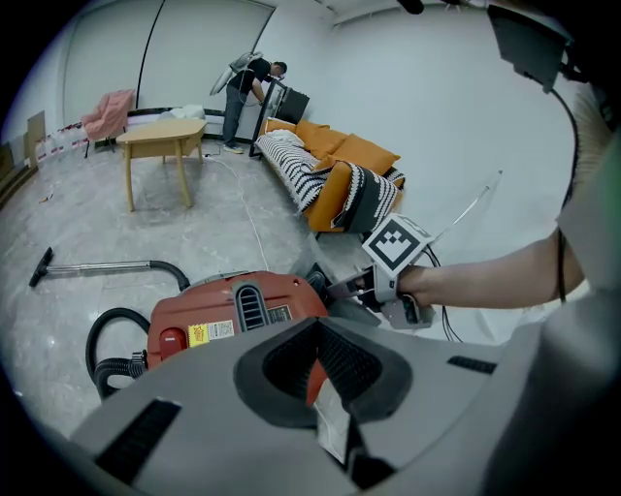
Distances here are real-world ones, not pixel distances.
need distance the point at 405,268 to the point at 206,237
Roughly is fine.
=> Around 878 millimetres.
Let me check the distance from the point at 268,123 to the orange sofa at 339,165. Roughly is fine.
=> Around 1462 millimetres.
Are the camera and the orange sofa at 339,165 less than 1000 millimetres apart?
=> Yes.
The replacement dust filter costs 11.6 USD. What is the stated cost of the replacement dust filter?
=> The replacement dust filter costs 11.6 USD.
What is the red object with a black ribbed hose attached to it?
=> It is a vacuum cleaner.
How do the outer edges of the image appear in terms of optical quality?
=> The edges are darkened and curved, as is typical of a fisheye lens.
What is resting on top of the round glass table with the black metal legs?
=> The table is wooden, not glass.
